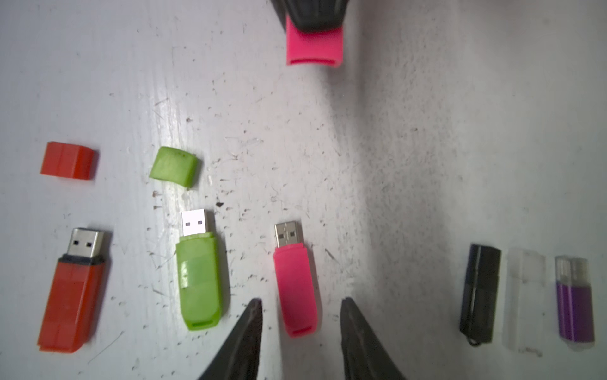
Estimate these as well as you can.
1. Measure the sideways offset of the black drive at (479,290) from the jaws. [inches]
4.1 in right
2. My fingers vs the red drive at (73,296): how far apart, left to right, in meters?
0.109 m left
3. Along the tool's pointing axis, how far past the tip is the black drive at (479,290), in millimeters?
Approximately 25 mm
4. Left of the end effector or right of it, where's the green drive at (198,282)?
Left
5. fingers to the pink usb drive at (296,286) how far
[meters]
Approximately 0.018 m
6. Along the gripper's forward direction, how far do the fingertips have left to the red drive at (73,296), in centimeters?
Approximately 0.6 cm
